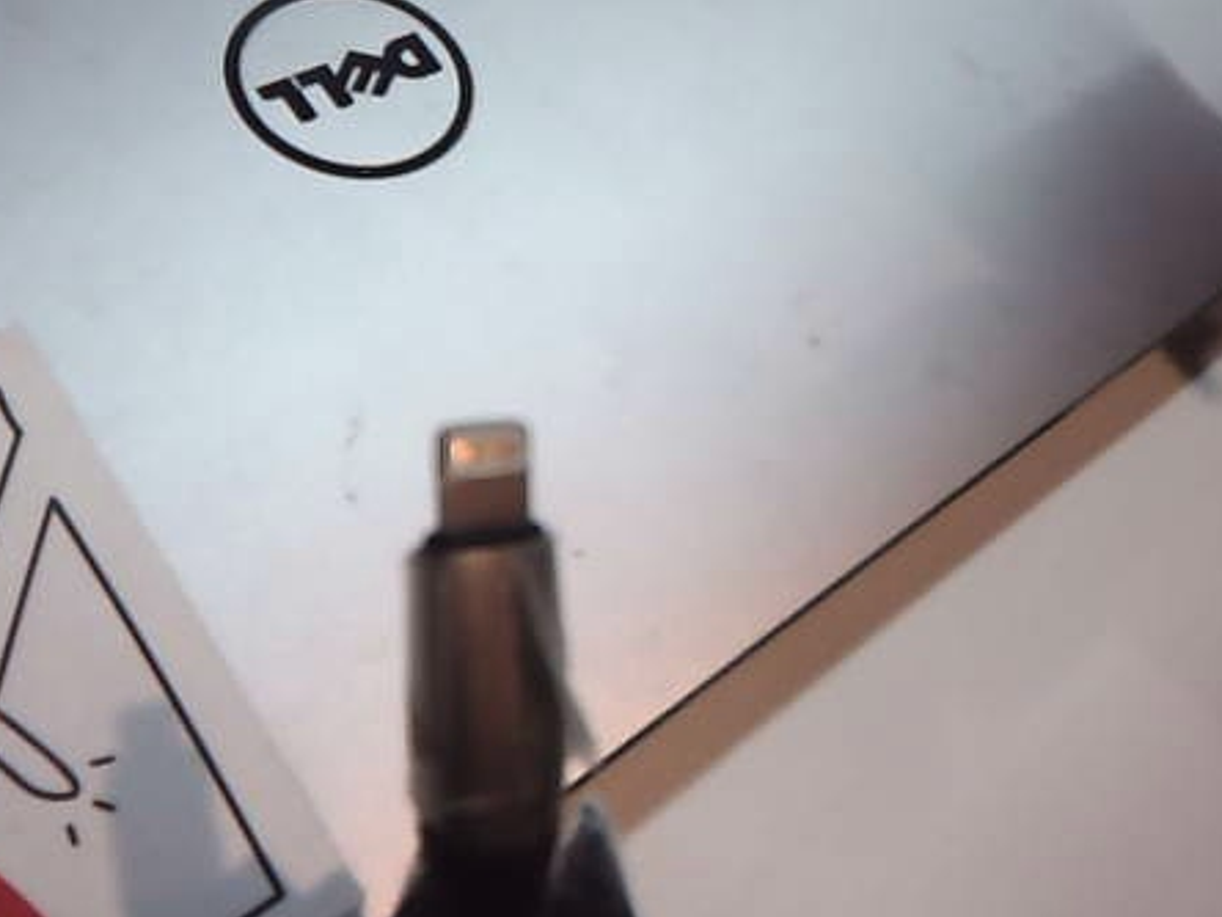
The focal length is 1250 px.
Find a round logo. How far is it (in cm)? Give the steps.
Pixel: (342, 75)
Edges: (226, 49), (469, 110)
Size in pixels = √((469 - 226)² + (110 - 49)²) = 251 px
True size ≈ 4.0 cm
Depth = focal length · true size / size in pixels = 1250 · 4.0 / 251 = 19.9 cm
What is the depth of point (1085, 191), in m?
0.247
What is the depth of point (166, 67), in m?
0.201
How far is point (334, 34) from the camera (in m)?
0.213
